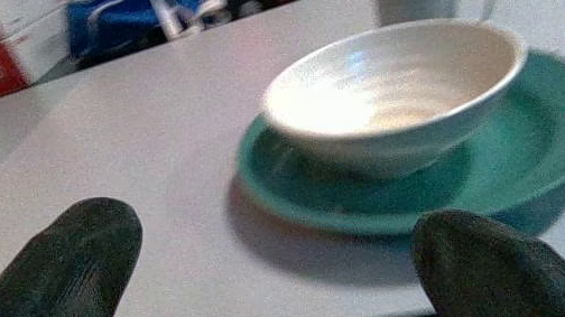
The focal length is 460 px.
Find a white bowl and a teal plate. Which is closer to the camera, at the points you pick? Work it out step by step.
White bowl: at (377, 103), depth: about 33.2 cm
Teal plate: at (539, 139), depth: about 26.9 cm
Compare the depths: 26.9 < 33.2
Answer: teal plate
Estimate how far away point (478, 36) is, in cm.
29.0
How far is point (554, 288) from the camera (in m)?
0.063
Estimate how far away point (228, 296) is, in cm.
25.4
